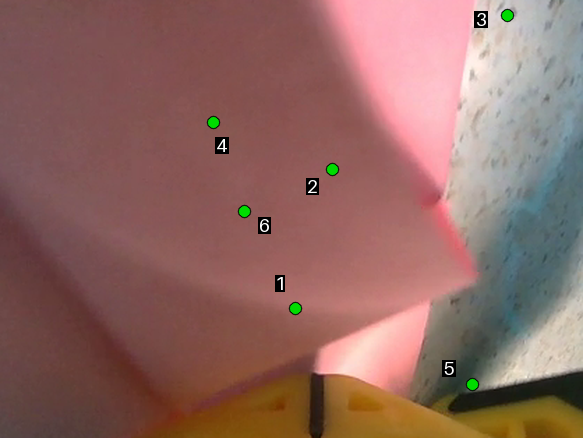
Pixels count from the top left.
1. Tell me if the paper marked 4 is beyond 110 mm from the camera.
No.
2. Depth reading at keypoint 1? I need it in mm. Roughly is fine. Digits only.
80
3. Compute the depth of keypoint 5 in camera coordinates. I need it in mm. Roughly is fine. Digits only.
162
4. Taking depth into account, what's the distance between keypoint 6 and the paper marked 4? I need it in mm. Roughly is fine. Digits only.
13
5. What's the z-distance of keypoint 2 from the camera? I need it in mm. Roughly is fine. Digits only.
71
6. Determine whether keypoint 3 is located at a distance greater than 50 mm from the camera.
Yes.
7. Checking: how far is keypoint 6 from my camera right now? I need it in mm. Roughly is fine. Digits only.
66
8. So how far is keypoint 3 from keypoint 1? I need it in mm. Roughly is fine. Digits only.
58
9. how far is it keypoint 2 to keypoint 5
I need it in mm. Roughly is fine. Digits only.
117
